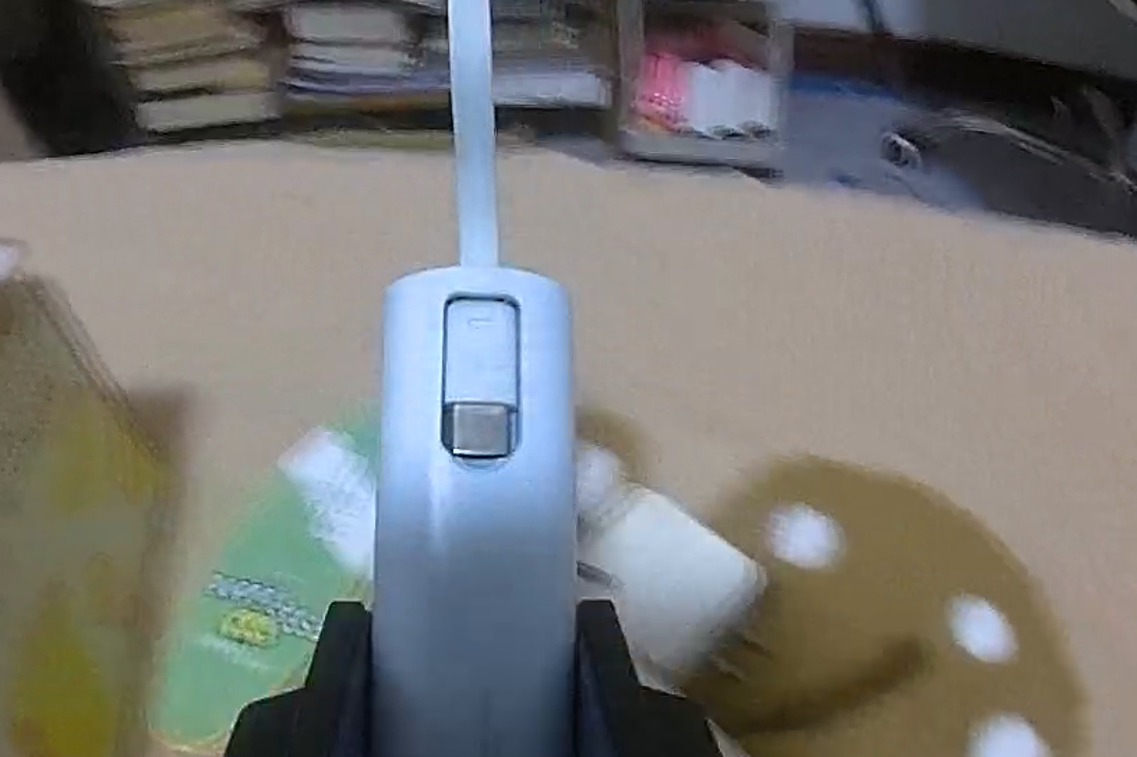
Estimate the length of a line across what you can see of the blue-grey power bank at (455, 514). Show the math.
Real size ≈ 2.6 cm
Endpoints: (377, 513), (575, 516)
Apparent size = √((575 − 377)² + (516 − 513)²) = 198 px
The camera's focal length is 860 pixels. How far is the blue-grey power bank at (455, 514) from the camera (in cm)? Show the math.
Distance = focal length × real size / apparent size = 860 × 2.6 / 198 = 11.3 cm
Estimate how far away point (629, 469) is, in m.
0.306
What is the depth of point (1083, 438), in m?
0.284
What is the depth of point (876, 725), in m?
0.234
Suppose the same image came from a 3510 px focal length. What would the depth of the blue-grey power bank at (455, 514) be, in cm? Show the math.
Distance = focal length × real size / apparent size = 3510 × 2.6 / 198 = 46.1 cm
